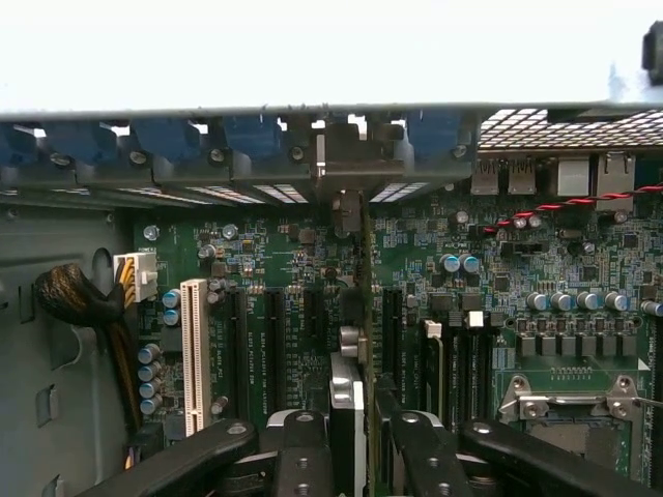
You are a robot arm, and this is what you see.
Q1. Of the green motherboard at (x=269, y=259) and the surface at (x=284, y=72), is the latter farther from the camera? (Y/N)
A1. N

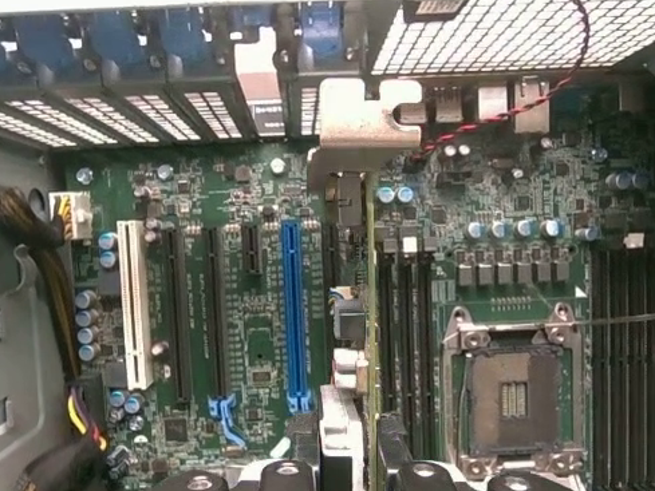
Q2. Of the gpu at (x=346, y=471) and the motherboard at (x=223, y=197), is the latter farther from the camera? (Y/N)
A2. Y

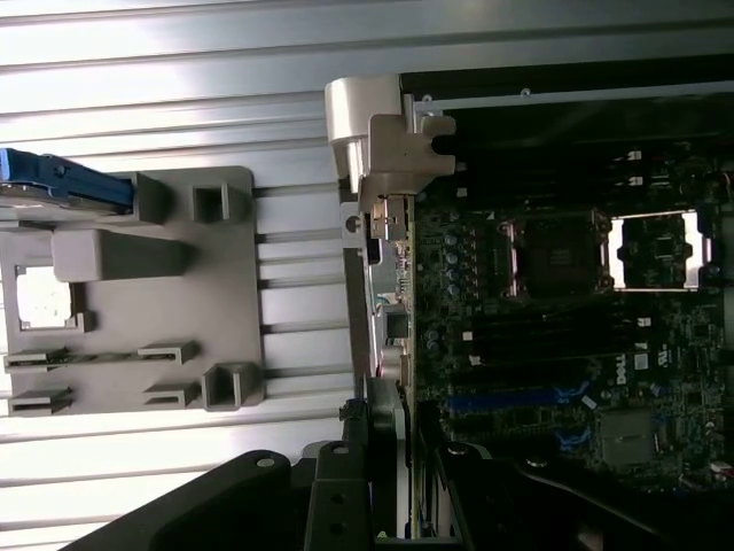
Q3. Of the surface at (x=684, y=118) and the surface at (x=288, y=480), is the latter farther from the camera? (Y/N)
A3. N

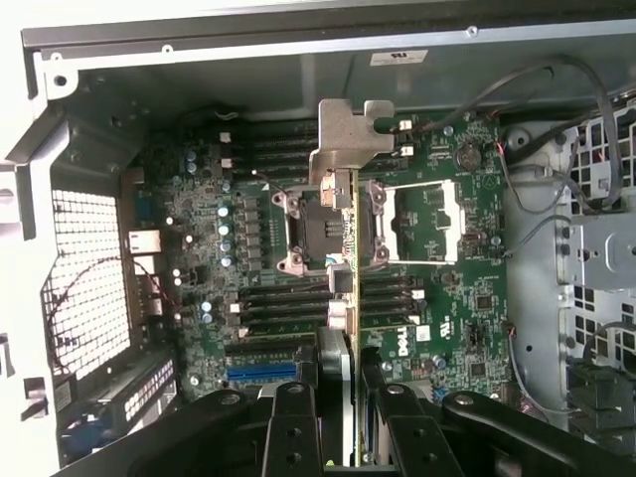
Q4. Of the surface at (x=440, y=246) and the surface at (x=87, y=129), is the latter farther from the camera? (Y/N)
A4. N

